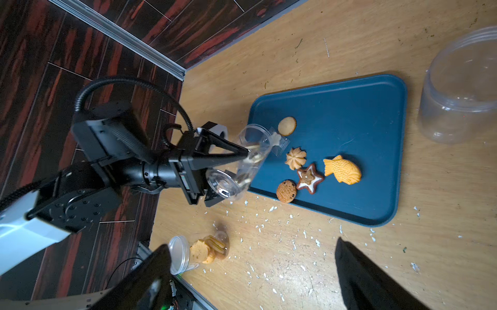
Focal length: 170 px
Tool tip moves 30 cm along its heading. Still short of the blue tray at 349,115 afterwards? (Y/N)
N

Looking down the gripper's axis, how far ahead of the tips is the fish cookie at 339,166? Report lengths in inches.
about 7.2 in

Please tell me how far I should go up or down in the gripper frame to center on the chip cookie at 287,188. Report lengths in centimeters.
down 11.8 cm

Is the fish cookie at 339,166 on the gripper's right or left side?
right

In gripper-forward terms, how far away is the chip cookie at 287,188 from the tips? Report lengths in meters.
about 0.208 m

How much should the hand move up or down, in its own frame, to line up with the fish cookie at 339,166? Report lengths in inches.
down 2.2 in

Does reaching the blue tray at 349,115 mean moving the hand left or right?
right

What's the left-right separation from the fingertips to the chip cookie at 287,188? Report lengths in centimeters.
right 6.6 cm

